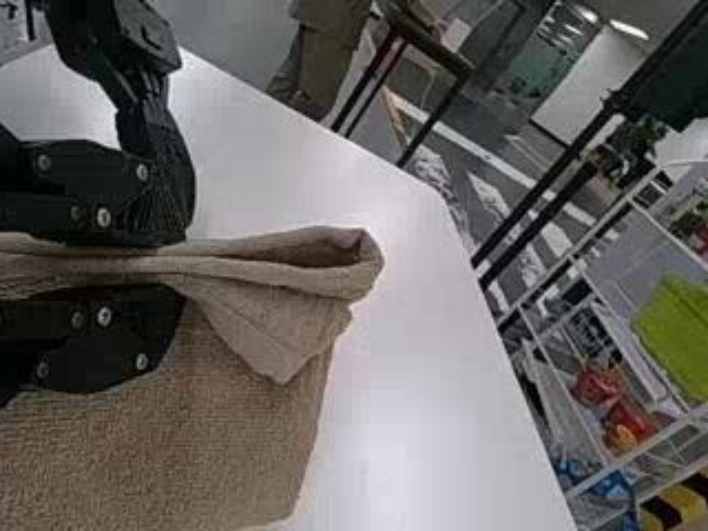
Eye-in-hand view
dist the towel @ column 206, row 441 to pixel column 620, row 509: 1677mm
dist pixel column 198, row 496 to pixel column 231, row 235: 249mm
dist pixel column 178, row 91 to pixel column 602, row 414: 1524mm
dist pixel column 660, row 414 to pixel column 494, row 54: 8268mm
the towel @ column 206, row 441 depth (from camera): 258mm
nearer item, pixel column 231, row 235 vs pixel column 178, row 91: Pixel column 231, row 235
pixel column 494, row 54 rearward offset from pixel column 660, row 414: 6910mm
